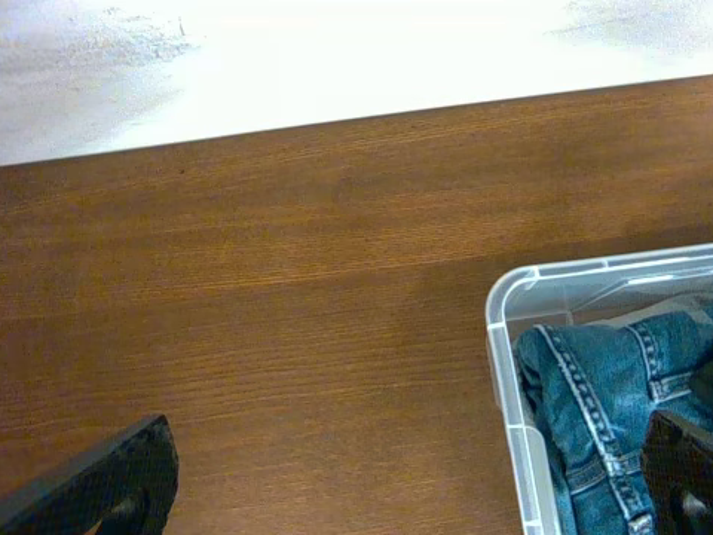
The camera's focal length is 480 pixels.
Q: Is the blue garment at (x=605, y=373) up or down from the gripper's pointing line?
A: In the gripper's own frame, the vertical direction toward the blue garment at (x=605, y=373) is down.
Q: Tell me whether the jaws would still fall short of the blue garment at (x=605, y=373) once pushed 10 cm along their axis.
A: Yes
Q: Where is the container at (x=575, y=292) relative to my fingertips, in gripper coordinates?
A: Using the gripper's own axes, the move from the fingertips to the container at (x=575, y=292) is 11.3 cm to the right, 8.8 cm down and 22.0 cm forward.
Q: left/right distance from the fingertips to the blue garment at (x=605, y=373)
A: The left/right gap between the gripper fingers and the blue garment at (x=605, y=373) measures 12.3 cm to the right.
